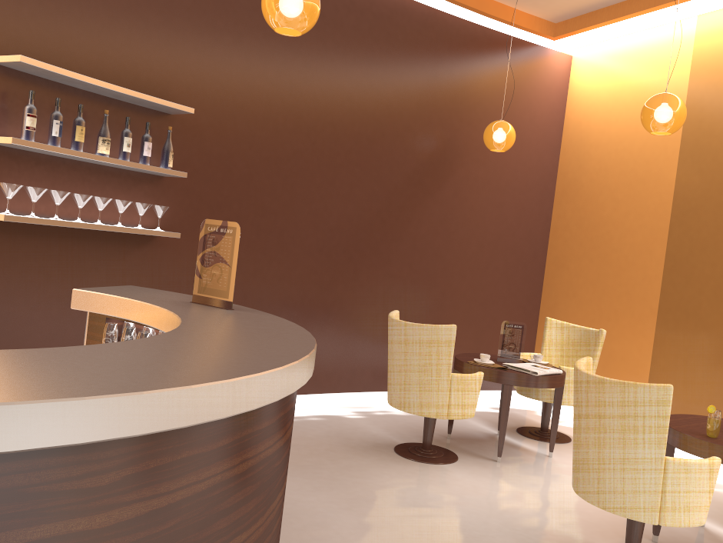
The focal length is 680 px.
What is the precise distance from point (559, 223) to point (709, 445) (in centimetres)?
410

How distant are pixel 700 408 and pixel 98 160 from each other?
16.6ft

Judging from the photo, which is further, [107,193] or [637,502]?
[107,193]

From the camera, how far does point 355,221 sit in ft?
20.4

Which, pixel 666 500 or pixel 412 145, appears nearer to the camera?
pixel 666 500

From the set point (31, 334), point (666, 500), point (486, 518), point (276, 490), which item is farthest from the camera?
point (31, 334)

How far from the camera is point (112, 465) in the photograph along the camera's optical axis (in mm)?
1523

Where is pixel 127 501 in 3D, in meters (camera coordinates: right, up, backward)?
(-0.53, -0.52, -1.56)

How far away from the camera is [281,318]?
3.12m

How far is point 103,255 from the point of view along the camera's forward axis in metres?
4.58

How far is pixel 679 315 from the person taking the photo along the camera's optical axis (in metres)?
5.96

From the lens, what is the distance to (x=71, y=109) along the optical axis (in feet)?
14.0

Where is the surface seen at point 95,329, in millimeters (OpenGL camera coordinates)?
(-1305, -285, -3357)

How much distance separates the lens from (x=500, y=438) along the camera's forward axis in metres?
5.04

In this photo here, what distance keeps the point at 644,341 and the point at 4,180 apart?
17.5 feet

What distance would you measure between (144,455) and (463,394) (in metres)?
3.40

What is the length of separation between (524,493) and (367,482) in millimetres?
1039

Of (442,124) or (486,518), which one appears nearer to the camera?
(486,518)

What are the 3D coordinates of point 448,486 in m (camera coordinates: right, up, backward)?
(0.56, -1.39, -4.40)

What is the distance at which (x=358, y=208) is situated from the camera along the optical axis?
20.4ft

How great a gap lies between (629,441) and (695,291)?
3.19 meters

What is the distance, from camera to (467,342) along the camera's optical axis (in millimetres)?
7080

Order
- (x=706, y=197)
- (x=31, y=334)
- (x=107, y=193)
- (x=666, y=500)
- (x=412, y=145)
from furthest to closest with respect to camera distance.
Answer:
(x=412, y=145) → (x=706, y=197) → (x=107, y=193) → (x=31, y=334) → (x=666, y=500)
